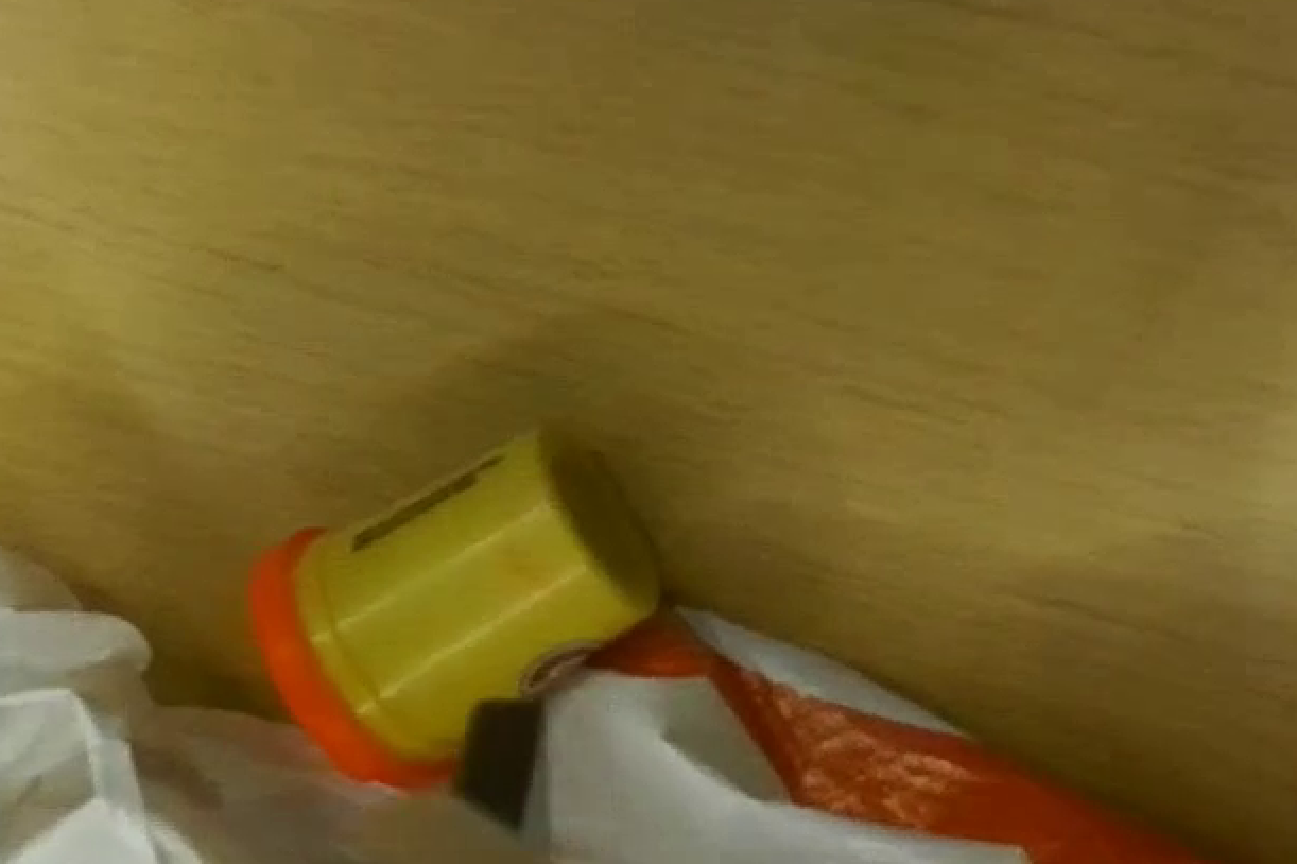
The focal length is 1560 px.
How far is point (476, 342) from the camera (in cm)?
28.1
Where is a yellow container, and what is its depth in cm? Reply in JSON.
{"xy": [427, 610], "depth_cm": 25.8}
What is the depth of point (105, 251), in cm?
29.5
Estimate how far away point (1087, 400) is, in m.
0.255
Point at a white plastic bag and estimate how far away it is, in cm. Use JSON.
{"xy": [32, 807], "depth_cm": 26.0}
